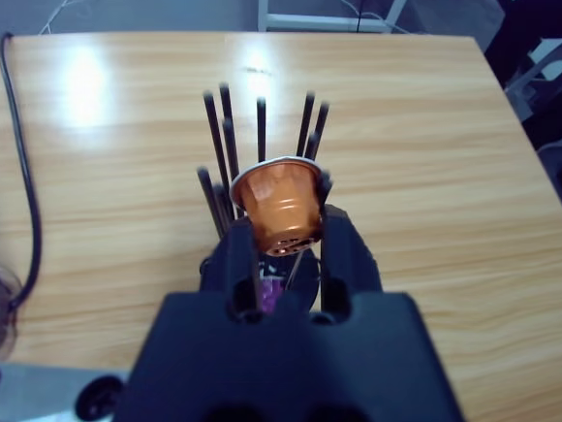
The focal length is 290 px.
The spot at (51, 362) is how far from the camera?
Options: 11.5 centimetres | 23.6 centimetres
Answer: 23.6 centimetres
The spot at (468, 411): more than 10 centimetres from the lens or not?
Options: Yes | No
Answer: Yes
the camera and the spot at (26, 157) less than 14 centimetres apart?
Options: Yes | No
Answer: No
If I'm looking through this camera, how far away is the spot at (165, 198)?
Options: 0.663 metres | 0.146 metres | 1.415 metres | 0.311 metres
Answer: 0.311 metres
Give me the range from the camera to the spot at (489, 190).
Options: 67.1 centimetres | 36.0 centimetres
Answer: 36.0 centimetres
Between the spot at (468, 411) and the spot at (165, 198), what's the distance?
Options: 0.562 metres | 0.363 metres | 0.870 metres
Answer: 0.363 metres
